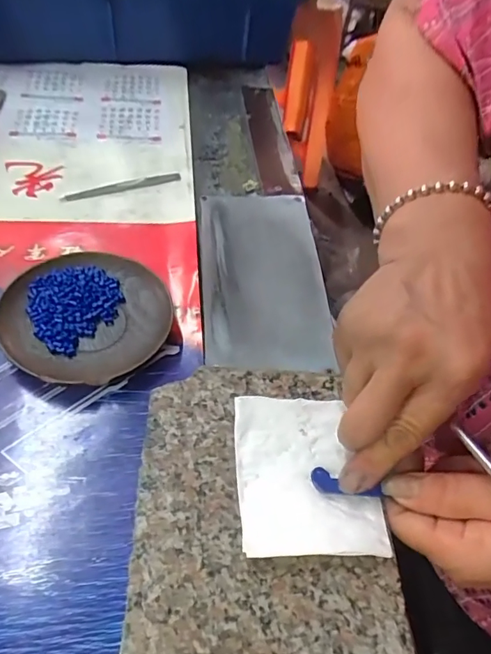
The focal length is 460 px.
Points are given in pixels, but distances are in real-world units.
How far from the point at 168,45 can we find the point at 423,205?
16.95 inches

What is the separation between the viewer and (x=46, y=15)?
0.536 meters

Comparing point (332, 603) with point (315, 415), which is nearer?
point (332, 603)

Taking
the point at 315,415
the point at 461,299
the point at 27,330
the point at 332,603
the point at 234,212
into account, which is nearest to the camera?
the point at 332,603

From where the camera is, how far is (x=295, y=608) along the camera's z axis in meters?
0.192

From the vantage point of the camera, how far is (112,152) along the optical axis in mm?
476

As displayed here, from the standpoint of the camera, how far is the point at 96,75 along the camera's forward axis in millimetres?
577

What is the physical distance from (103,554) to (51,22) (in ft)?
1.779

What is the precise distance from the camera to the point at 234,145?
0.506 metres

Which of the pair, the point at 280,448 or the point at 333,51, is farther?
the point at 333,51

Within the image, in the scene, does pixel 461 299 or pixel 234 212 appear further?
pixel 234 212

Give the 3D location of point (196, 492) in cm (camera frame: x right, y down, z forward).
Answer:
(-2.6, 8.8, 22.6)

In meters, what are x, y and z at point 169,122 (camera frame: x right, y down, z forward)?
(-0.081, -0.200, 0.522)

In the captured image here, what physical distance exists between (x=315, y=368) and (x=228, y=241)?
0.142 metres

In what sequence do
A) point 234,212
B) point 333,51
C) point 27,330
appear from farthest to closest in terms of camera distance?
1. point 333,51
2. point 234,212
3. point 27,330

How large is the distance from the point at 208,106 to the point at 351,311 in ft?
1.265

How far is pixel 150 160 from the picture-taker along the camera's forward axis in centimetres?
47.0

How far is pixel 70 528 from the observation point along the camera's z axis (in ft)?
0.743

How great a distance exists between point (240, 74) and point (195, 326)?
0.406 m

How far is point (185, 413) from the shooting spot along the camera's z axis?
0.258 meters

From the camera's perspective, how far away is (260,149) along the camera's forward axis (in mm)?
504

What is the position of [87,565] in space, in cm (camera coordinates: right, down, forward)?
(-8.3, 12.6, 21.5)

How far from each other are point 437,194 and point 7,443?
0.282 metres
